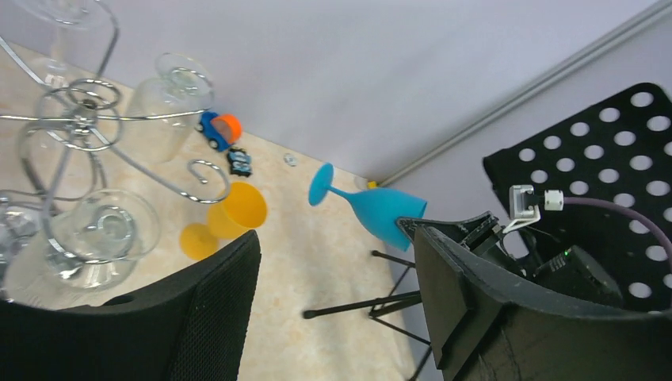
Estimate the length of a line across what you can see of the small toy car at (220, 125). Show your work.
Actual size: about 7.7 cm
Edges: (206, 139), (231, 115)
Size in pixels = sqrt((231 - 206)^2 + (139 - 115)^2) = 35 px
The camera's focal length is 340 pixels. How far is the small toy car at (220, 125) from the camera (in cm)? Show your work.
Distance = focal length * actual size / size in pixels = 340 * 7.7 / 35 = 74.8 cm
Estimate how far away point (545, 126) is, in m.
0.875
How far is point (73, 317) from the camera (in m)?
0.044
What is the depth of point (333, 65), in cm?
74.9
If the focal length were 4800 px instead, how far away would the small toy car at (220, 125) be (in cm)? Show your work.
Distance = focal length * actual size / size in pixels = 4800 * 7.7 / 35 = 1056.0 cm
